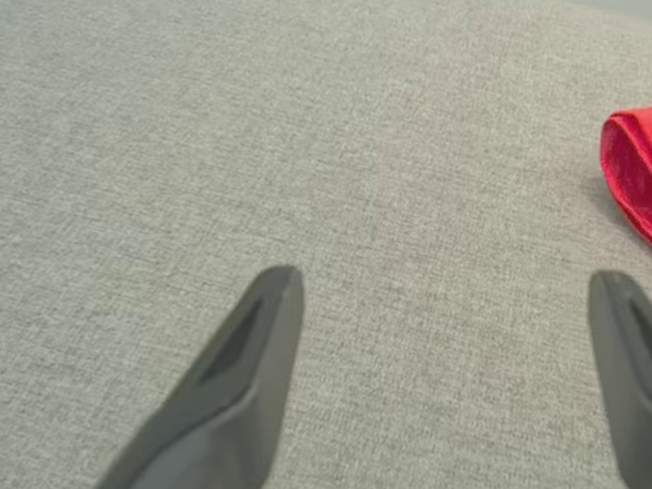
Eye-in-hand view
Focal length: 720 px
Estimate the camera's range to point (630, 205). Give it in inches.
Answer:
10 inches
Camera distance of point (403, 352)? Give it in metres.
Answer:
0.21 metres
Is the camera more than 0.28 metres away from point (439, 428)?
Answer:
no
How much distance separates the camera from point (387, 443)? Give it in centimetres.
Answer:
19 centimetres
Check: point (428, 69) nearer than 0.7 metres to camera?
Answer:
yes
